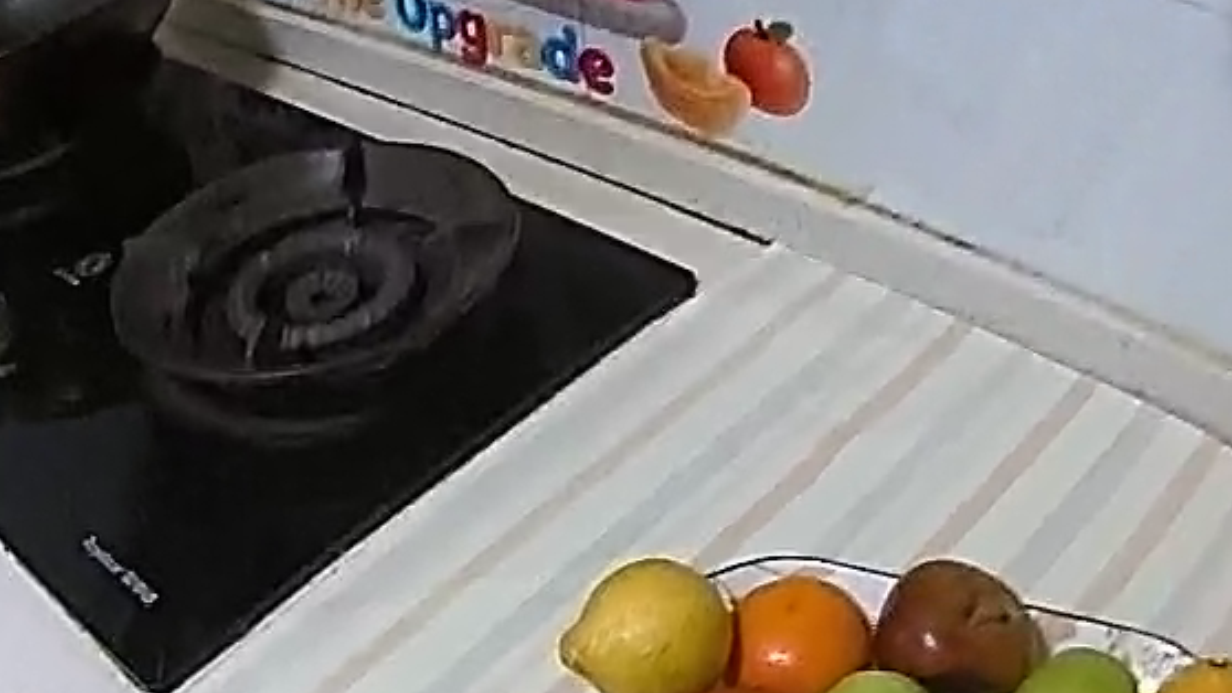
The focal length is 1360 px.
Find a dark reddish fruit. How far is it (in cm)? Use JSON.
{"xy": [954, 623], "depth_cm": 54.0}
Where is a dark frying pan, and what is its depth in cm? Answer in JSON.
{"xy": [1, 60], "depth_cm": 77.6}
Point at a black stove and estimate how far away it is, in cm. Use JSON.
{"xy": [243, 347], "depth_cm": 73.2}
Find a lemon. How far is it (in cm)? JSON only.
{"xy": [645, 634], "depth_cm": 51.8}
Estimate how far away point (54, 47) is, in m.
0.79
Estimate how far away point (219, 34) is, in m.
1.08
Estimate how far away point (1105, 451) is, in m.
0.70
